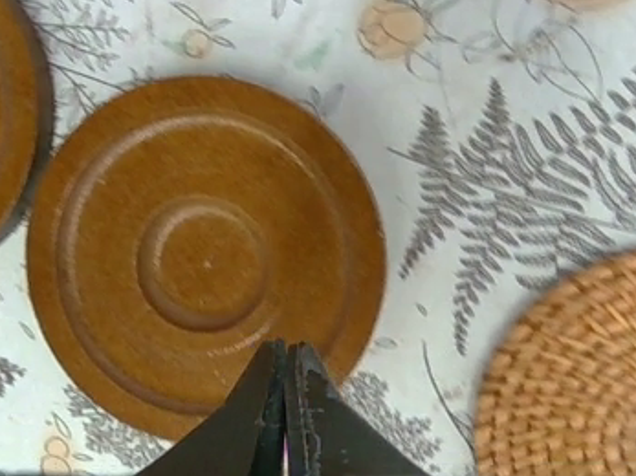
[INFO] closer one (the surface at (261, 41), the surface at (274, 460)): surface at (274, 460)
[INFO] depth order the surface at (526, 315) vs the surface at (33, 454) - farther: surface at (33, 454)
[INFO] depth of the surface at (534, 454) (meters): 0.204
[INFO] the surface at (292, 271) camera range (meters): 0.207
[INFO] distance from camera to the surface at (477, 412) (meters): 0.206
